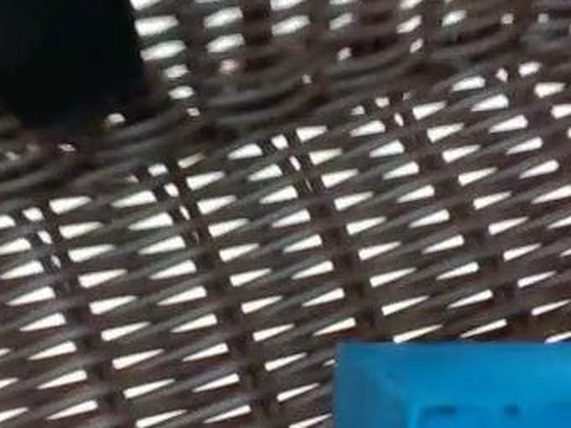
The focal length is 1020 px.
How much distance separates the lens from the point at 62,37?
146 millimetres

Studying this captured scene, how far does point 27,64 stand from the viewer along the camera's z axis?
0.147 meters

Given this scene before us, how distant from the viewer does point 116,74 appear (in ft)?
0.509

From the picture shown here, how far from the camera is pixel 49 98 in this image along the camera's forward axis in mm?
154

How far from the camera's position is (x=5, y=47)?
0.144 metres

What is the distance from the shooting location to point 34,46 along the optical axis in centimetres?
14.5

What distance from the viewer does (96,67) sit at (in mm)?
153

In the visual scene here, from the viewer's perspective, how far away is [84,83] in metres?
0.154
